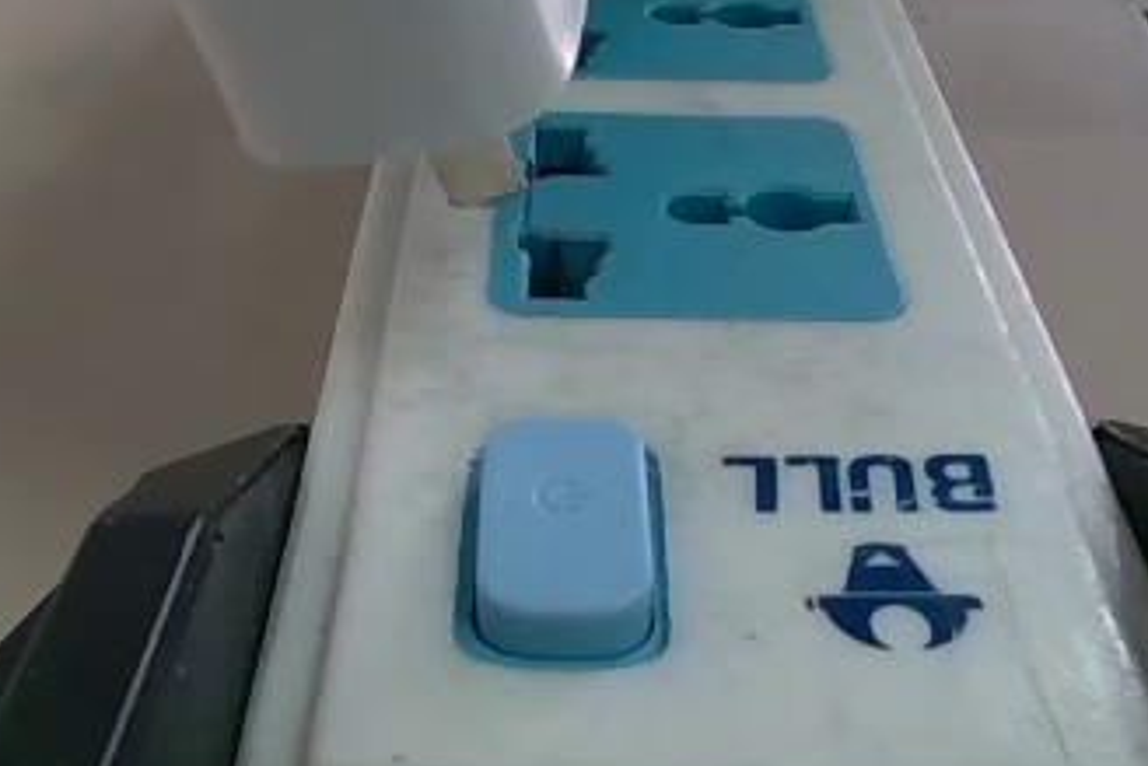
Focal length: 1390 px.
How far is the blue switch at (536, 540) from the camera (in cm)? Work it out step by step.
Real size ≈ 1.1 cm
Edge pixels: (466, 538), (658, 544)
Size in pixels = √((658 - 466)² + (544 - 538)²) = 192 px
Depth = focal length × real size / size in pixels = 1390 × 1.1 / 192 = 8.0 cm
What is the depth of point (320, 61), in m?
0.083
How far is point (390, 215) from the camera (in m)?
0.121
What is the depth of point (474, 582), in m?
0.081
